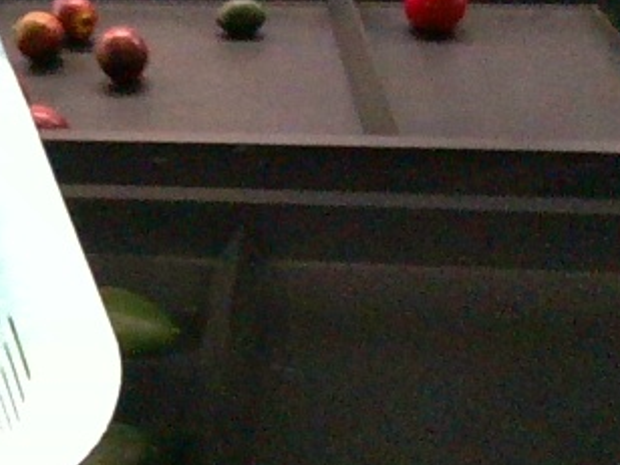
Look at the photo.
**In terms of depth, which comes first from the camera: the spot at (246, 242) or the basket at pixel (31, 288)?**
basket at pixel (31, 288)

**In terms of depth, which comes first from the camera: the spot at (89, 431) or the spot at (45, 284)?**
spot at (89, 431)

**In terms of depth, which comes first from the camera: the spot at (97, 355) or the spot at (11, 385)?**
spot at (97, 355)

**Need depth of the spot at (81, 373) from the camera. (Unit: cm) Roughly is fine. Just the number.**
19

**How far apart, point to point, are the basket at pixel (31, 288) and the spot at (97, 355) in cm? Roughly is fine. Just the number.**
3

